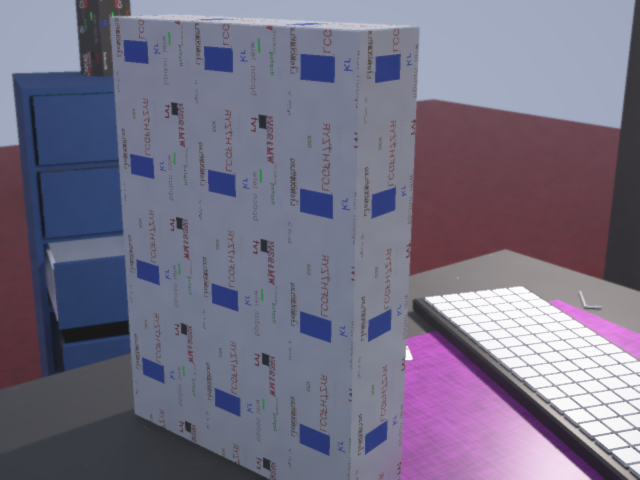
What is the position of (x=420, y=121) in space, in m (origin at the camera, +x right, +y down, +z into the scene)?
(0.686, -0.808, 5.770)

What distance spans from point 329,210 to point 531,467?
0.249 metres

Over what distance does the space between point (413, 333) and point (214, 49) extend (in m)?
0.394

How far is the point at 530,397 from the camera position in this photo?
2.169 ft

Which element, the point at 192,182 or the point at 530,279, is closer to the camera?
the point at 192,182

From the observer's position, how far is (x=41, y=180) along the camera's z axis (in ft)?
5.252

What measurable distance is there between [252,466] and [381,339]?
139 millimetres

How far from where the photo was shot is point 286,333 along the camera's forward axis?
529mm

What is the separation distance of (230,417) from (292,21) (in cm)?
26.8

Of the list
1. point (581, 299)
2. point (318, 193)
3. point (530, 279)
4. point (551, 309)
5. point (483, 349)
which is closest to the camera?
point (318, 193)

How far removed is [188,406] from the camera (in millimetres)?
609

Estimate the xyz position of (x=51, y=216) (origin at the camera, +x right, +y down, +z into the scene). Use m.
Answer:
(-0.516, -0.045, 1.627)

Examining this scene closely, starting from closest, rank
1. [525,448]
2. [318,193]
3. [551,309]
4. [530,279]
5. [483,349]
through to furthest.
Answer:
[318,193] → [525,448] → [483,349] → [551,309] → [530,279]

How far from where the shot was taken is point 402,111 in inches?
19.26

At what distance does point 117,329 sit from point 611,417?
140.1 centimetres

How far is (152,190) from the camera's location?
0.580m

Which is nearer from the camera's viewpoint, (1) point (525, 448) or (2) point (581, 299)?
(1) point (525, 448)

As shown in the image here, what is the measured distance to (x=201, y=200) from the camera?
0.551 meters

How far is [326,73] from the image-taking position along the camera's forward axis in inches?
18.23

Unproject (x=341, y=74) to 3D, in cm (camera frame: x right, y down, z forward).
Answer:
(1.2, -8.9, 45.7)

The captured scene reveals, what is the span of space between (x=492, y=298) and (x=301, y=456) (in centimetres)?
37.1

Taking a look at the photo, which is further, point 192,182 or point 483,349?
point 483,349

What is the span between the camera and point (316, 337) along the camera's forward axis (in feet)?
1.684
